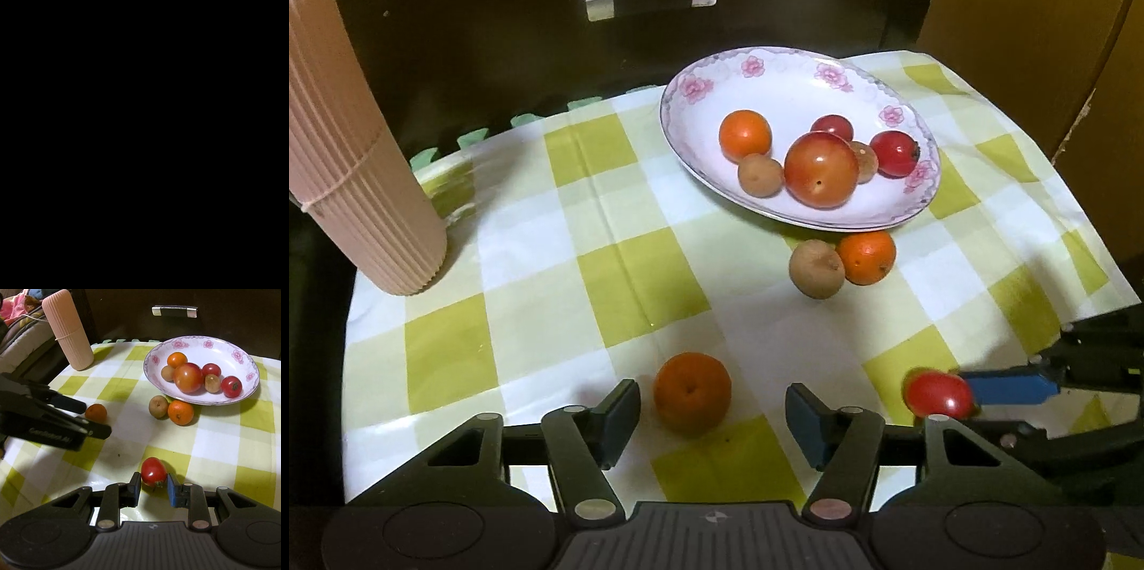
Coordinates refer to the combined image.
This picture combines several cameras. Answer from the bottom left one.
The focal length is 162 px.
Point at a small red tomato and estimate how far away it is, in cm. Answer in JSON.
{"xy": [153, 472], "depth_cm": 14.0}
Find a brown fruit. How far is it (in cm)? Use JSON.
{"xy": [158, 407], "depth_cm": 20.3}
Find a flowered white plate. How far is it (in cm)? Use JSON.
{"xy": [195, 342], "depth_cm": 26.8}
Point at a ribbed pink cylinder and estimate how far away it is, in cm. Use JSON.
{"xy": [70, 332], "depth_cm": 22.7}
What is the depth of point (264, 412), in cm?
19.6
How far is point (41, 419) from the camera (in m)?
0.095
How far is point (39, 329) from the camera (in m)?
0.243
